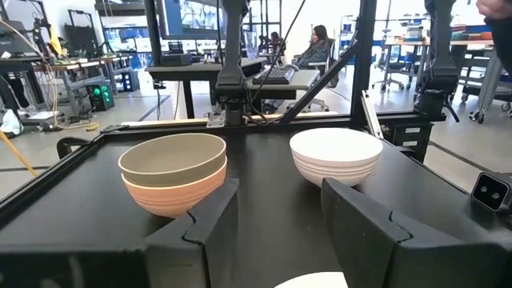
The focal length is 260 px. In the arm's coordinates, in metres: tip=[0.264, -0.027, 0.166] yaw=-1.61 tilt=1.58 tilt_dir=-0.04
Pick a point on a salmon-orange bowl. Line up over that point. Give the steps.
Salmon-orange bowl: at (174, 194)
Where the gripper would land: below the picture
Offset right in the picture ≈ -0.123 m
Offset up in the picture ≈ 0.191 m
Picture right, in the arm's axes = (cos(yaw), sin(yaw)) = (cos(-1.61), sin(-1.61)) = (-0.039, -0.999)
Picture up, in the arm's axes = (-sin(yaw), cos(yaw)) = (0.999, -0.039)
Move = offset right × picture right + offset up × picture up = -0.123 × (-0.039, -0.999) + 0.191 × (0.999, -0.039) = (0.196, 0.115) m
New position = tip + move = (0.264, -0.027) + (0.196, 0.115) = (0.460, 0.088) m
Length of the move = √(0.196² + 0.115²) = 0.227 m
Already lined up (within 0.02 m)? 0.227 ≥ 0.02, so no
